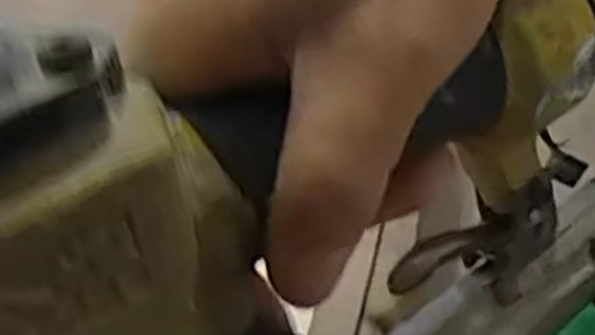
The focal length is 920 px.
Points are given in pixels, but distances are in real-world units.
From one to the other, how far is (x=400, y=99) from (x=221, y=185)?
3.9 centimetres

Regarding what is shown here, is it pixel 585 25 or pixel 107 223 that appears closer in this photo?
pixel 107 223

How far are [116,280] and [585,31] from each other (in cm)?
14.5

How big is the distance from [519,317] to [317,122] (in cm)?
13.0

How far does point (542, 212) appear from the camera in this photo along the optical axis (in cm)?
27.4

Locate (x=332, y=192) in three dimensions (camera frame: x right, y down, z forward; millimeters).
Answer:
(7, 5, 183)

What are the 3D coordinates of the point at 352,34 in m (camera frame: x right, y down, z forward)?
(0.011, -0.026, 0.180)

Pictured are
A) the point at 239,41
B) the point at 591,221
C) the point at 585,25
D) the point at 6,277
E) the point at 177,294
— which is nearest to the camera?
the point at 6,277

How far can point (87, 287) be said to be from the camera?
15.2 cm

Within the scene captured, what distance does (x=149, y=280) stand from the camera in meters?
0.160

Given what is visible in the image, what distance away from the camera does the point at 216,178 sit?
18.3 centimetres

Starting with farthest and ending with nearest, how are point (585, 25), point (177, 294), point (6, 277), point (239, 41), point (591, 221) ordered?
point (591, 221), point (585, 25), point (239, 41), point (177, 294), point (6, 277)

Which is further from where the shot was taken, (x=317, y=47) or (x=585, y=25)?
(x=585, y=25)

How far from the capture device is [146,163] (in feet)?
0.499

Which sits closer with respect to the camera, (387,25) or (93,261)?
(93,261)

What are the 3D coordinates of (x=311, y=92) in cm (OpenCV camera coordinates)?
(0.3, -1.5, 18.4)

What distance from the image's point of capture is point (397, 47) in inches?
7.04

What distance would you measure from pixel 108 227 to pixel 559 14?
0.136 m

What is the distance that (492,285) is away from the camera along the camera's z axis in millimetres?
276

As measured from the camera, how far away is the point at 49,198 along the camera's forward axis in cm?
14.4

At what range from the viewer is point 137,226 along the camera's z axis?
15.5cm

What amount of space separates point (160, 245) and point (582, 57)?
132 millimetres

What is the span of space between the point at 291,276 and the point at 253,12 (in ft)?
0.178
